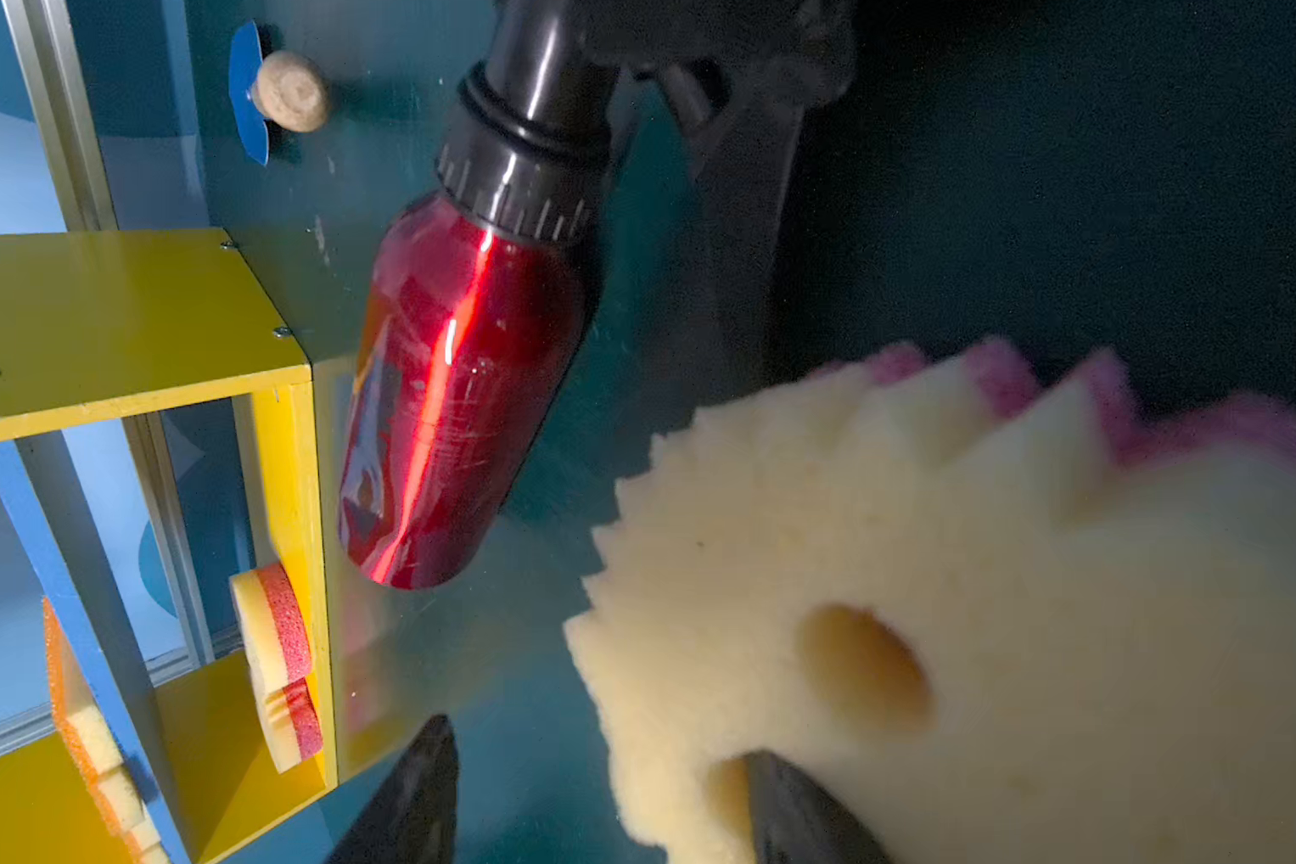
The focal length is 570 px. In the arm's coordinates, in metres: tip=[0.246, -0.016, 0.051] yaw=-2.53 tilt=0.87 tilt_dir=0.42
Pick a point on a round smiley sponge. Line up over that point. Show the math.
Round smiley sponge: pixel (1007, 607)
Spot straight below the gripper: (623, 709)
Offset right in the image ≈ 0.046 m
Offset up in the image ≈ 0.038 m
Image right, in the arm's axes = (cos(yaw), sin(yaw)) = (cos(-2.53), sin(-2.53)) = (-0.819, -0.574)
Image up, in the arm's axes = (-sin(yaw), cos(yaw)) = (0.574, -0.819)
Move = offset right · image right + offset up · image up = 0.046 · (-0.819, -0.574) + 0.038 · (0.574, -0.819) = (-0.016, -0.058) m
New position = tip + move = (0.246, -0.016) + (-0.016, -0.058) = (0.230, -0.074) m
Distance to move = √((-0.016)² + (-0.058)²) = 0.060 m
Lined up before the move (within 0.02 m)? 0.060 ≥ 0.02, so no
